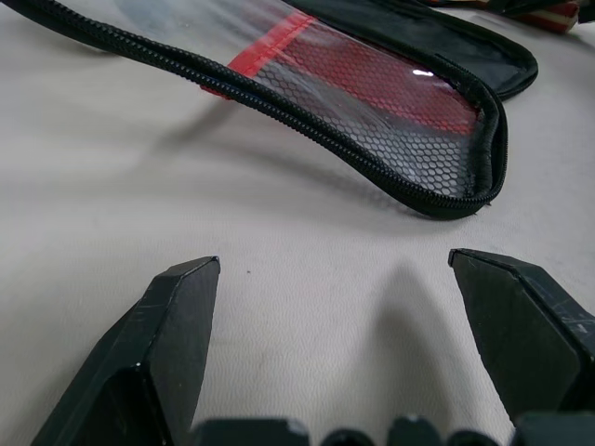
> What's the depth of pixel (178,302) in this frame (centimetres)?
Roughly 7 cm from the viewpoint.
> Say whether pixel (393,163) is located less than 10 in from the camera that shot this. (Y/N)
Y
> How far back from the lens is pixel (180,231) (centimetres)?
Roughly 13 cm.
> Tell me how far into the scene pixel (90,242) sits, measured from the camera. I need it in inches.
Looks like 5 in.
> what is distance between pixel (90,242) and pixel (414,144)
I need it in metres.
That's roughly 0.13 m.
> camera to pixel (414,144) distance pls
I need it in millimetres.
151 mm.
